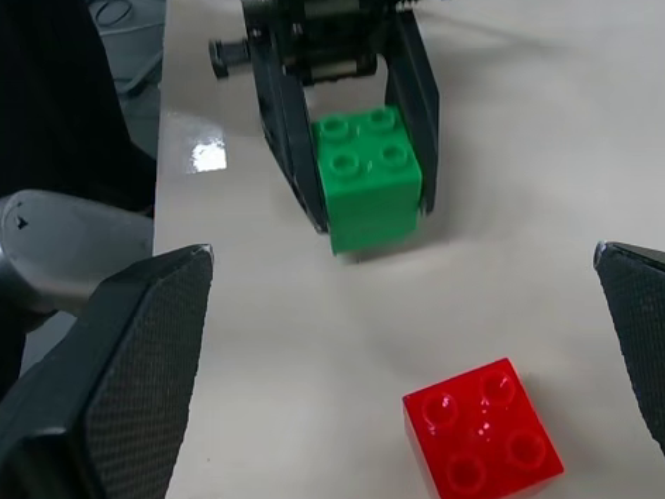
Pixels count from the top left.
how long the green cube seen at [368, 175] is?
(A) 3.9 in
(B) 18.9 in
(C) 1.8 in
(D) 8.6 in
C
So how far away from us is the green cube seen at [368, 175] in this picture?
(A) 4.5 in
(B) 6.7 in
B
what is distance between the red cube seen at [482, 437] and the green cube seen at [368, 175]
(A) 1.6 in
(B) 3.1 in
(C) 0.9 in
B
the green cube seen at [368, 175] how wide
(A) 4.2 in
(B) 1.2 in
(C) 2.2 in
B
